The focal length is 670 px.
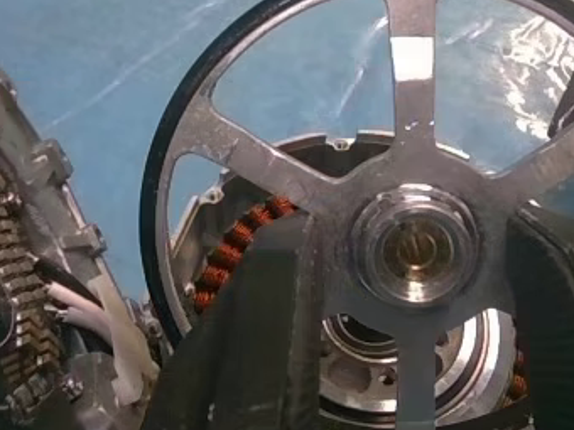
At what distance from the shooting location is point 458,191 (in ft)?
0.31

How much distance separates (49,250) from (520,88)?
188 mm

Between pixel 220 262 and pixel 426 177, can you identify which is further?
pixel 220 262

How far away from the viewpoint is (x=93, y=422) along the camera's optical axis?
102mm

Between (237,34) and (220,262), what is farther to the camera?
(220,262)

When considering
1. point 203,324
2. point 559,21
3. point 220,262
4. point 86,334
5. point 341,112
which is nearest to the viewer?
point 203,324

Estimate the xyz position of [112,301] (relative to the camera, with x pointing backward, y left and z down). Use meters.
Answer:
(-0.122, 0.031, 0.015)

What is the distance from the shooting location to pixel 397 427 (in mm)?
108

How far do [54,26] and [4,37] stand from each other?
0.062 feet

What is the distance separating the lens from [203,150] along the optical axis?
10.4cm

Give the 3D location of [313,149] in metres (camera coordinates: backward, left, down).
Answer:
(-0.124, -0.005, -0.012)

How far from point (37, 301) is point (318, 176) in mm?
47

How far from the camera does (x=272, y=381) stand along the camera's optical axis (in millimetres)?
63

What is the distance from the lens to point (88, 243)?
12.4 cm

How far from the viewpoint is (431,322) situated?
10.1cm

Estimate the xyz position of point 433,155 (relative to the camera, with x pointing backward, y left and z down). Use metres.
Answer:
(-0.095, -0.021, -0.009)

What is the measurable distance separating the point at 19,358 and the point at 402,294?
5.4 cm

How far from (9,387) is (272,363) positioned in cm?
4.3

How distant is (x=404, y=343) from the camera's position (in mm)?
102

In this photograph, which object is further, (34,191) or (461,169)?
(34,191)

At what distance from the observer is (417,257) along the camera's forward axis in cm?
9.9

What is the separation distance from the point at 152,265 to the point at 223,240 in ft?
0.11

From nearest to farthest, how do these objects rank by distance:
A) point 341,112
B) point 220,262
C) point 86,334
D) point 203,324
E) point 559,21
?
point 203,324 → point 559,21 → point 86,334 → point 220,262 → point 341,112
